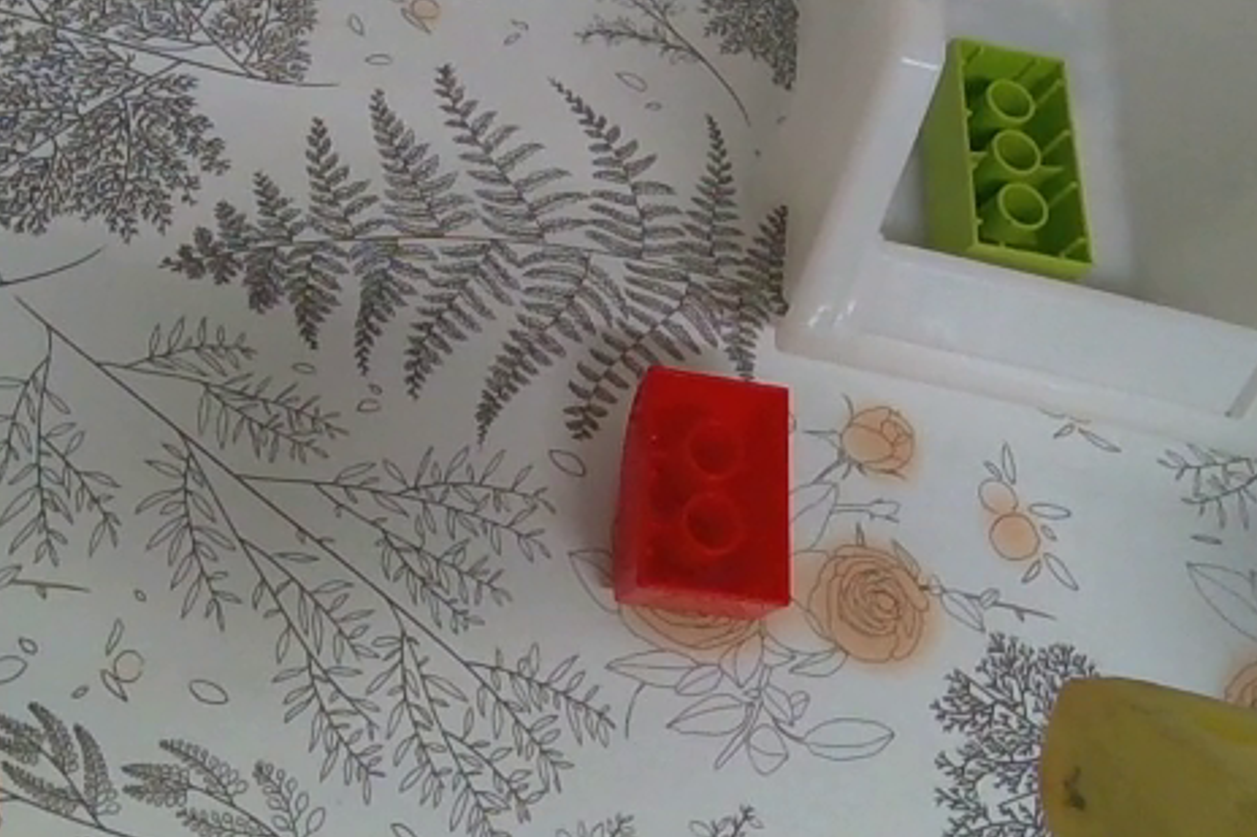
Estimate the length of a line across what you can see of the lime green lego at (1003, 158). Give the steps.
Physical span ≈ 3.8 cm
Edges: (923, 164), (1077, 154)
Span in the image = √((1077 - 923)² + (164 - 154)²) = 154 px
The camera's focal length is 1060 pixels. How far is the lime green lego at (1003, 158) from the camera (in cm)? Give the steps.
Distance from the camera = focal length · physical span / span in the image = 1060 · 3.8 / 154 = 26.2 cm
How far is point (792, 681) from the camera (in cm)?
22.9
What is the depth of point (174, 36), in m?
0.268
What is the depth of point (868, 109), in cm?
20.7
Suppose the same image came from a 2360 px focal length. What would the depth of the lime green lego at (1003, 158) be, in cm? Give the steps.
Distance from the camera = focal length · physical span / span in the image = 2360 · 3.8 / 154 = 58.2 cm
